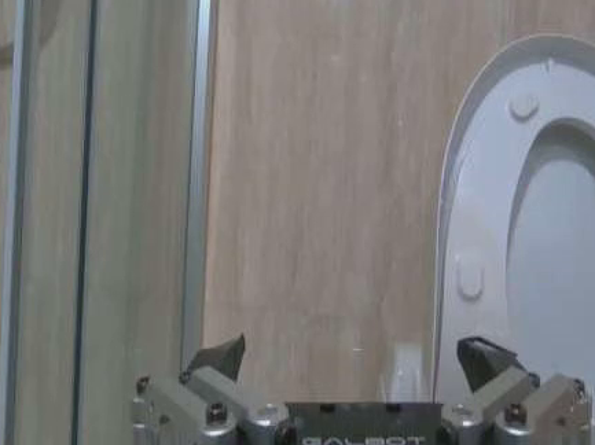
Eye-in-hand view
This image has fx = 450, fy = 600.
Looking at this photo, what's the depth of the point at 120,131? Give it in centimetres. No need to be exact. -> 59
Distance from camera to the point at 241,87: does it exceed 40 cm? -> yes
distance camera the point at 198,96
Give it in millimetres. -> 844
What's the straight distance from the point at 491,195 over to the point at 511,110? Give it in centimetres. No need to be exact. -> 10
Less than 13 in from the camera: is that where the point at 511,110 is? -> no
